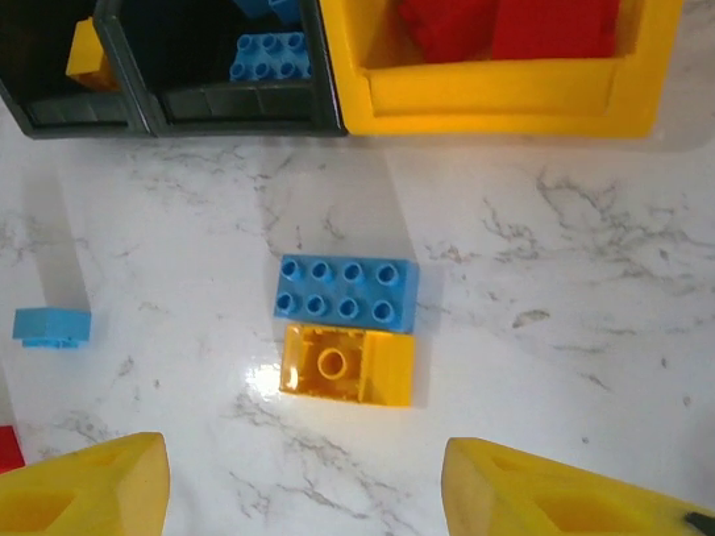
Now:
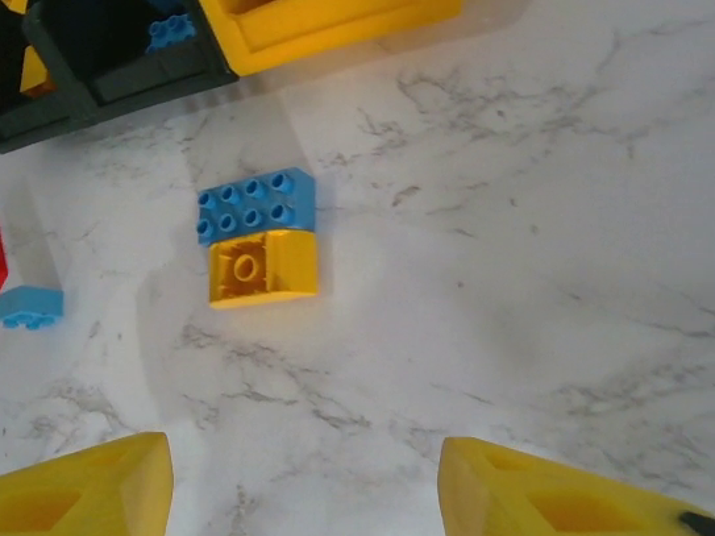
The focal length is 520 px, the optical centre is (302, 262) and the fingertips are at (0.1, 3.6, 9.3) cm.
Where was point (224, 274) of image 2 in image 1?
[304, 363]
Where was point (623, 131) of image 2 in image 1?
out of view
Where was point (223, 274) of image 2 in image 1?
[302, 363]
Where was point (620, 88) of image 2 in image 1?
out of view
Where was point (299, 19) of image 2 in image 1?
[447, 94]
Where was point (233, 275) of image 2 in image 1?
[316, 368]
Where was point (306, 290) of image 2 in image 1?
[399, 404]
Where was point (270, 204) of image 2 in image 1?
[374, 298]
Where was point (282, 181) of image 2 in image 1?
[392, 275]
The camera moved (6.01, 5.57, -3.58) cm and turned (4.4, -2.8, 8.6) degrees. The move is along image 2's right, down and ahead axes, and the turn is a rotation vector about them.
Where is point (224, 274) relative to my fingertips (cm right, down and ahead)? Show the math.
Same point in image 1: (304, 363)
Lens distortion: small
With the camera's turn undone = (304, 363) rotated by (-4.4, 2.8, -8.6) degrees = (348, 402)
Shift in y = 402 - 274 = 128 px
Pixels from centre = 402 - 262 = 140 px
Depth = (focal length * move down - pixels from centre * move ahead) / shift = (520 * 5.57 - 140 * (-3.58)) / 128 = (2896.4 - (-501.2)) / 128 = 3397.6 / 128 = 26.5 cm
Right of the camera = (x - centre x) * depth / focal length = (224 - 302) * 26.5 / 520 = -4.0 cm
Down from the camera = (y - centre y) * depth / focal length = (274 - 262) * 26.5 / 520 = 0.6 cm
Offset = (right, down, depth) - fingertips = (-4.0, 0.6, 26.5) - (0.1, 3.6, 9.3) = (-4.1, -3.0, 17.2) cm
If I closed now, would that point be between the fingertips? no
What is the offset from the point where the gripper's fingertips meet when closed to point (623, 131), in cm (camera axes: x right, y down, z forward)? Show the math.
Same point in image 1: out of view, so can't triangulate
Depth by eye ≈ 20.0 cm
Right of the camera ≈ 12.5 cm
Down from the camera ≈ -5.1 cm
Offset = (right, down, depth) - fingertips = (12.5, -5.1, 20.0) - (0.1, 3.6, 9.3) = (12.4, -8.7, 10.7) cm
If I closed now, would that point be between the fingertips? no
